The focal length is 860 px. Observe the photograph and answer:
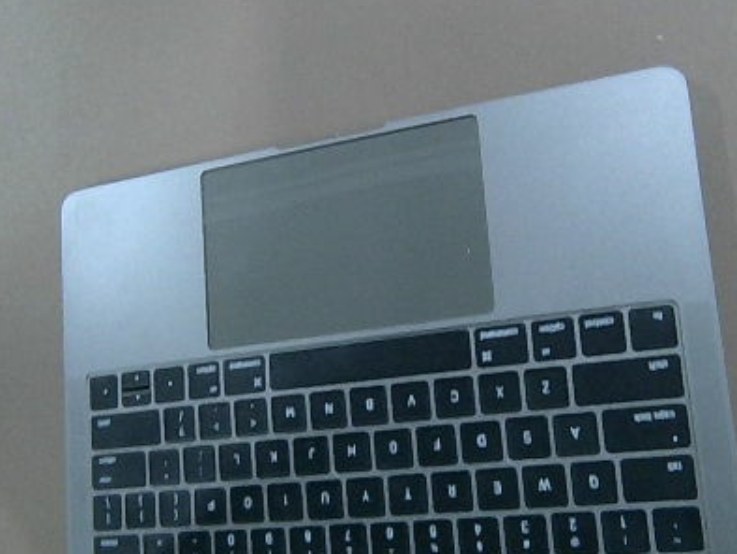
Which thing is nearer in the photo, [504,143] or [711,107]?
[711,107]

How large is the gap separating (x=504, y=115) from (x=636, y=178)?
6.2 cm

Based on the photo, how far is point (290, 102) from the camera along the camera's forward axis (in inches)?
16.25

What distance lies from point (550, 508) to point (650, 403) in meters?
0.056

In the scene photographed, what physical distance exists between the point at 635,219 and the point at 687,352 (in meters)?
0.056

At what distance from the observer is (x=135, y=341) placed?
422mm

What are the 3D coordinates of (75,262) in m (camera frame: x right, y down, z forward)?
(-0.147, -0.007, 0.444)

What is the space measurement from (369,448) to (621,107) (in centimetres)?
17.4

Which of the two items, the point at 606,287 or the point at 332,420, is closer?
the point at 606,287

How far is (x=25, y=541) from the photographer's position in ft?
1.452

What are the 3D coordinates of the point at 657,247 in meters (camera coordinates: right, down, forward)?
(0.112, -0.011, 0.330)

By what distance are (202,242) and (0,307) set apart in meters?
0.132

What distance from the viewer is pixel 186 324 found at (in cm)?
41.2

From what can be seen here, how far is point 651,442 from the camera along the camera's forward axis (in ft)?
1.054

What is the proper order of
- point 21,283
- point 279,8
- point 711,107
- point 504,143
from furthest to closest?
1. point 21,283
2. point 279,8
3. point 504,143
4. point 711,107

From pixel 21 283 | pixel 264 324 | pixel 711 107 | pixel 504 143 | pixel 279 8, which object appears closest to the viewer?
pixel 711 107

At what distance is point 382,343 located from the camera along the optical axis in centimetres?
37.0

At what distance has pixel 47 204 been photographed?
0.465 metres

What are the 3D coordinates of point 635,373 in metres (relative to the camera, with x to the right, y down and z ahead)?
(0.103, 0.037, 0.327)

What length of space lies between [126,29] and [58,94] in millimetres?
52

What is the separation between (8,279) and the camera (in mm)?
469

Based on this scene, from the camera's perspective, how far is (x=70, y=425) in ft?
1.416

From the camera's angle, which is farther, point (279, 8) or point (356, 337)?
point (279, 8)
